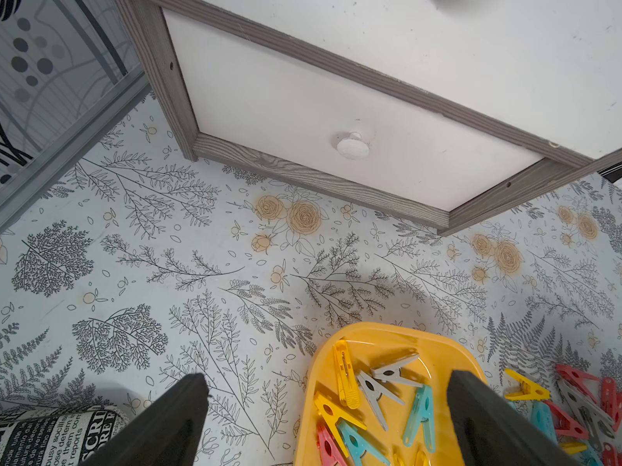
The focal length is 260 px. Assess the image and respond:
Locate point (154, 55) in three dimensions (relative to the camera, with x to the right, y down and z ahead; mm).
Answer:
(-98, -105, 172)

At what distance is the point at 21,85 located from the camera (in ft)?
0.87

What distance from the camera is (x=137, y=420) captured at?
74 millimetres

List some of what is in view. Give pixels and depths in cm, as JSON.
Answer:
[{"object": "drawer cabinet", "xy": [309, 101], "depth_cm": 20.0}]

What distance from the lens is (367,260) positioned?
30.0 cm

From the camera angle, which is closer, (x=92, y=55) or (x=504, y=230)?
(x=92, y=55)

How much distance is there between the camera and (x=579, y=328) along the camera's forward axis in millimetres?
330

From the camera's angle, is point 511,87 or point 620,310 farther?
point 620,310

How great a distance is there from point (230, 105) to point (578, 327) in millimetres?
487

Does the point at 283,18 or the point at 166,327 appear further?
the point at 166,327

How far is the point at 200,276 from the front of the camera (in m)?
0.26

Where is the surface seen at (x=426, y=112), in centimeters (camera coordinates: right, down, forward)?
(8.3, -8.0, 18.4)

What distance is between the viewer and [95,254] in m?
0.25

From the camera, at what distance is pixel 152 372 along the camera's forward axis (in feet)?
0.77

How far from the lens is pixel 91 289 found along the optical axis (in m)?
0.24

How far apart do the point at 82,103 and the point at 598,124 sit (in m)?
0.47

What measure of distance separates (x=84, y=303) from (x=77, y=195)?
96 millimetres

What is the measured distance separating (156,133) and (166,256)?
0.417 feet
